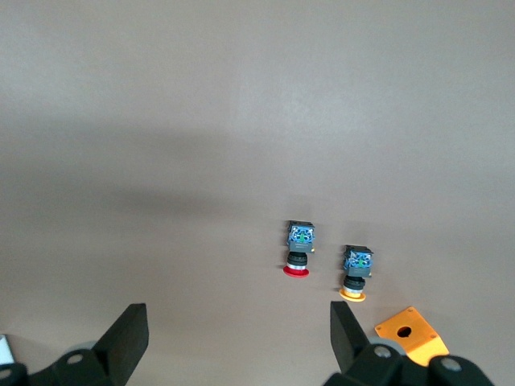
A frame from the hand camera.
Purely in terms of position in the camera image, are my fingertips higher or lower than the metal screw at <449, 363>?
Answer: higher
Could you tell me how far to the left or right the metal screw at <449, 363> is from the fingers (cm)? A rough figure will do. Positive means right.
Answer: 7
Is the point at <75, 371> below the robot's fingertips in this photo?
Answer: yes
